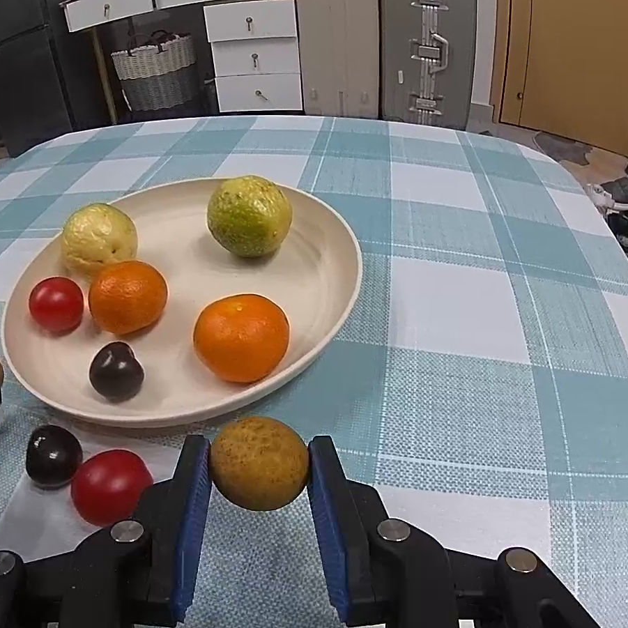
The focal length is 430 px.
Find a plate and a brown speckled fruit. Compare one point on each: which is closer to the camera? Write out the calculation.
Plate: at (312, 277), depth ≈ 23.6 cm
Brown speckled fruit: at (258, 460), depth ≈ 10.8 cm
Comparison: 10.8 < 23.6
Closer to the camera: brown speckled fruit
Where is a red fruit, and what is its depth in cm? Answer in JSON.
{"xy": [106, 485], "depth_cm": 13.9}
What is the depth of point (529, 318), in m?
0.21
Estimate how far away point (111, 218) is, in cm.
23.0
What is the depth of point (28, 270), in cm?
23.5
